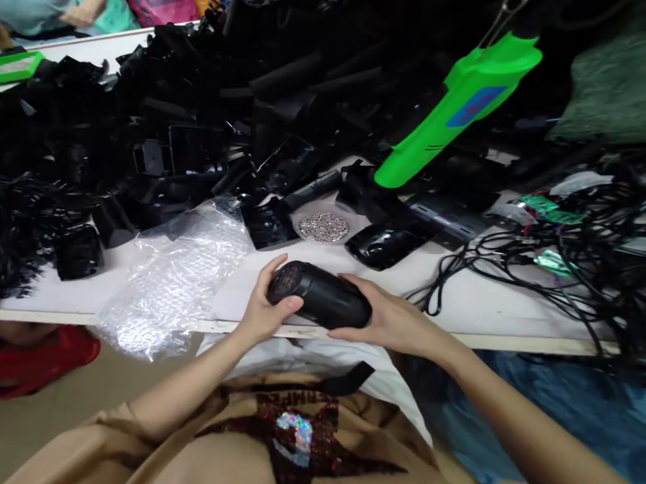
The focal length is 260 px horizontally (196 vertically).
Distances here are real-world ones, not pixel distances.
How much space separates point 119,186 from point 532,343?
73.7cm

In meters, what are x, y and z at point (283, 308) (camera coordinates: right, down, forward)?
(-0.045, 0.094, 0.289)

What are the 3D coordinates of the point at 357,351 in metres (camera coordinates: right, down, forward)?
(0.051, 0.250, 0.512)

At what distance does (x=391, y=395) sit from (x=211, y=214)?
46.6 cm

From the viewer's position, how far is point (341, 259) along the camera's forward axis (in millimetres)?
435

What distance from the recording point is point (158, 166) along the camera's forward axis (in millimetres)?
379

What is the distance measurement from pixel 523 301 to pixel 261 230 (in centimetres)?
39.0

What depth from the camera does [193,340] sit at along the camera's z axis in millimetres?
378

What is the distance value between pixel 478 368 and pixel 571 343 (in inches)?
7.41

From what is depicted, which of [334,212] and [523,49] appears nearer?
[523,49]

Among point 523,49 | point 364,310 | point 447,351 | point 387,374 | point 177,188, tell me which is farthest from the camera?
point 387,374

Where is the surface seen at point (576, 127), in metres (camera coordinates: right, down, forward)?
(0.347, -0.219, 0.447)

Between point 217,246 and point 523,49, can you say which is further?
point 217,246

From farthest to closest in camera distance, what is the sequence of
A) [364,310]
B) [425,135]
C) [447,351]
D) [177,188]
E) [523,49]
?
[177,188], [364,310], [447,351], [425,135], [523,49]

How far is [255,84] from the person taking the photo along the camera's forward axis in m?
0.328

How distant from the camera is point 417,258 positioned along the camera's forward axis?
1.488 ft

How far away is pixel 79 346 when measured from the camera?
860mm

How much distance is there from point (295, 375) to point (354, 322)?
15.3cm

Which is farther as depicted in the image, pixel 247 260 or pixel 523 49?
pixel 247 260

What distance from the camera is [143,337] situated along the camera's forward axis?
1.120 ft

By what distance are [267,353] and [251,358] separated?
0.121ft

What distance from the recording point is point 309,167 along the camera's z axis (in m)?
0.456

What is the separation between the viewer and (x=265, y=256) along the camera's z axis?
16.70 inches
